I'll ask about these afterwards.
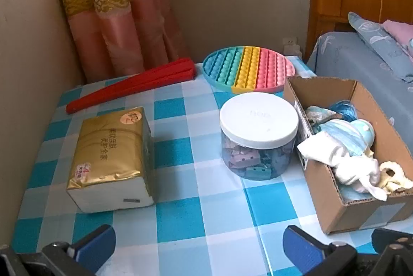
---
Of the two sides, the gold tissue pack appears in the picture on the left.
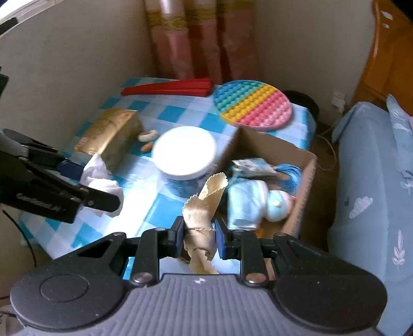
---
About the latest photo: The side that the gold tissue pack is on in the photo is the left.
